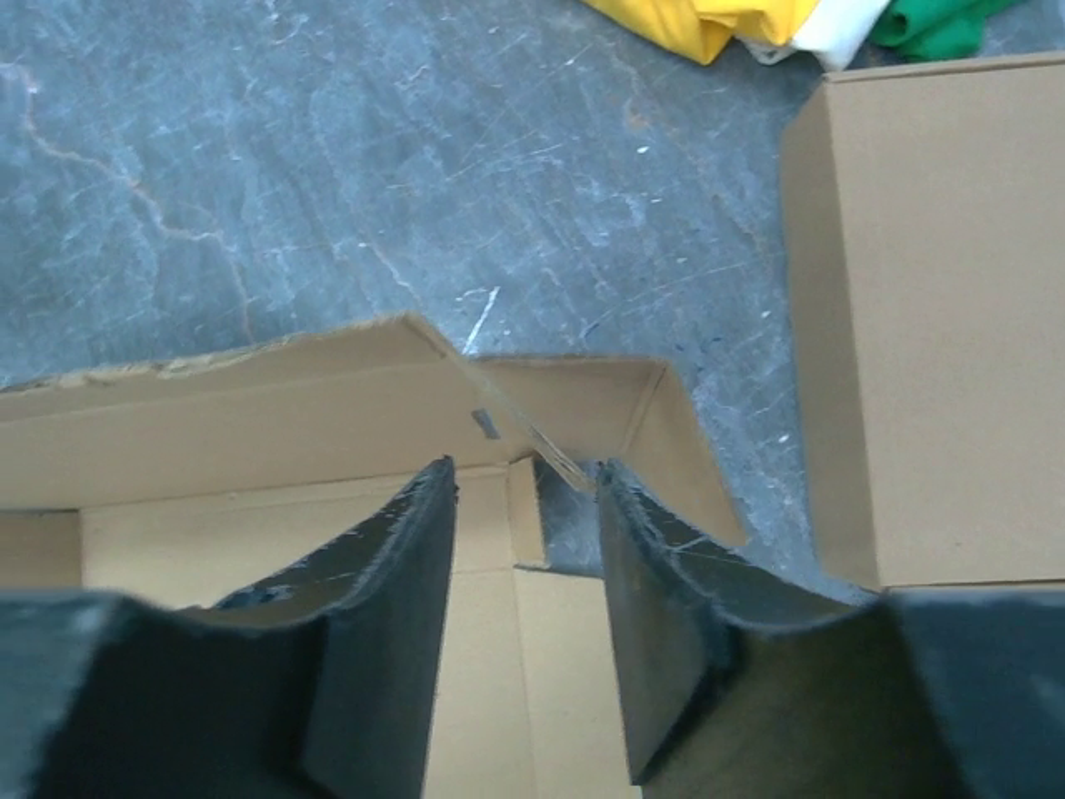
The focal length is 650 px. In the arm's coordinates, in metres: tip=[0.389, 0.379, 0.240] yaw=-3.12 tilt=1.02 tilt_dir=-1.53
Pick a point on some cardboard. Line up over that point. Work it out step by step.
Cardboard: at (922, 173)
Where the gripper would land: (533, 484)
Error right in the picture: about 0.192 m
Error up in the picture: about 0.151 m
Picture right, in the arm's axes = (cos(yaw), sin(yaw)) = (cos(-3.12), sin(-3.12)) = (-1.000, -0.022)
Picture up, in the arm's axes = (-sin(yaw), cos(yaw)) = (0.022, -1.000)
Move = error right * picture right + error up * picture up = 0.192 * (-1.000, -0.022) + 0.151 * (0.022, -1.000) = (-0.189, -0.155) m
New position = tip + move = (0.389, 0.379) + (-0.189, -0.155) = (0.200, 0.224) m
Distance to move = sqrt((-0.189)^2 + (-0.155)^2) = 0.244 m
Lined up already (within 0.02 m)? 0.244 >= 0.02, so no
